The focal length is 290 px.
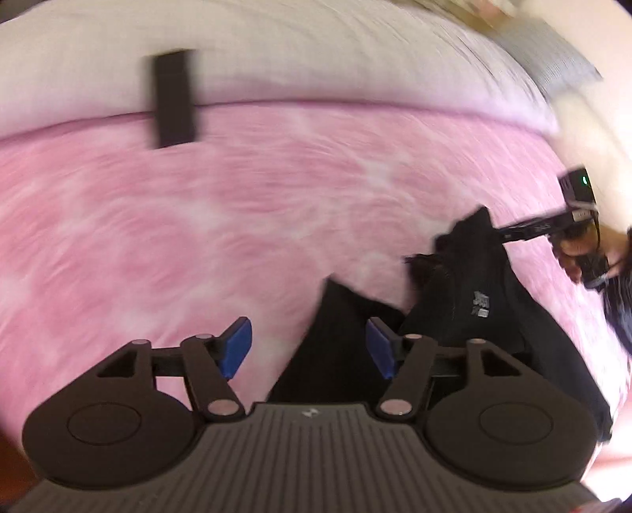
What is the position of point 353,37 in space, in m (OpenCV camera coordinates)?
(0.083, -0.419, 0.454)

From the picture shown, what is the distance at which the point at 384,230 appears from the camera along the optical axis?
0.406 metres

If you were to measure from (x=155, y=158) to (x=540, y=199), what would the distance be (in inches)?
35.00

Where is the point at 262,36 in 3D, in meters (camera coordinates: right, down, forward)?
(-0.079, -0.360, 0.387)

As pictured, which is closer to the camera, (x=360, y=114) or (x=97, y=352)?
(x=97, y=352)

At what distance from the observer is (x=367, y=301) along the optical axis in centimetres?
33.6

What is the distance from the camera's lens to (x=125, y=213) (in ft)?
1.040

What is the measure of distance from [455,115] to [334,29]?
37.0cm

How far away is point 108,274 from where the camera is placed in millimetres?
281

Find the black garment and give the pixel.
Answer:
(466, 311)

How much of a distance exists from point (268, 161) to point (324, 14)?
0.382 metres

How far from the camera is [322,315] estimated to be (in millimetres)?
323

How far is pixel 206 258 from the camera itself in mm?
324

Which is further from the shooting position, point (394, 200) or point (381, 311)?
point (394, 200)

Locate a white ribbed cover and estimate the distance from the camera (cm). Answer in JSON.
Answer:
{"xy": [316, 55], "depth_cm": 41.5}

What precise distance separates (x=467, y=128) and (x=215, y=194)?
0.647m

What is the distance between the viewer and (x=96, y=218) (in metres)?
0.303

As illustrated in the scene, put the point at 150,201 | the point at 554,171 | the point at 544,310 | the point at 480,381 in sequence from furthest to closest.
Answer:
the point at 554,171
the point at 544,310
the point at 150,201
the point at 480,381

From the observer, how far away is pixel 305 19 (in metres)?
0.430
